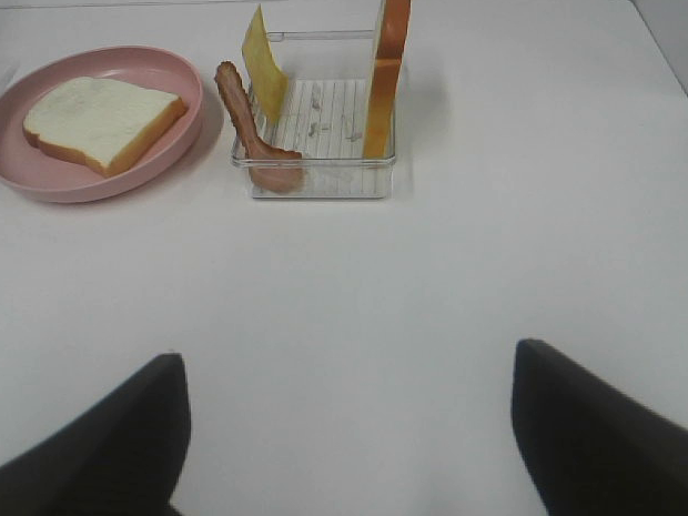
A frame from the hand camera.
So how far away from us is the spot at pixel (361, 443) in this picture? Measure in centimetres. 34.3 cm.
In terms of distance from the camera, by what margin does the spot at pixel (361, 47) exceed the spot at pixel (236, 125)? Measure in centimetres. 9.9 cm.
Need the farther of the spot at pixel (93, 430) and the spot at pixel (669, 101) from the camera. The spot at pixel (669, 101).
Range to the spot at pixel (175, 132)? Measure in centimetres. 52.5 cm.
